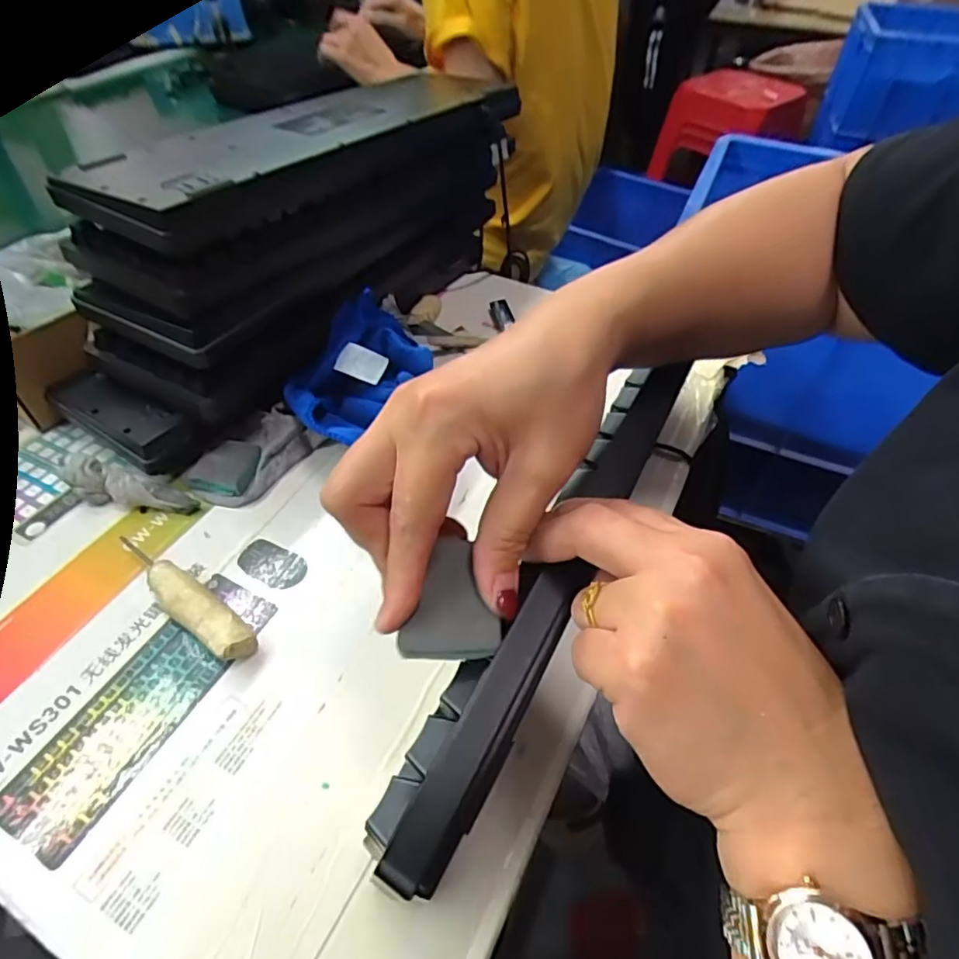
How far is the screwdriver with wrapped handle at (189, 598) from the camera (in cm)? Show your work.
Opposite edges: (121, 540), (254, 654)
Real size: about 11.3 cm
Apparent size = sqrt((254 - 121)^2 + (654 - 540)^2) = 175 px
Focal length: about 580 px
Depth = focal length * real size / apparent size = 580 * 11.3 / 175 = 37.5 cm
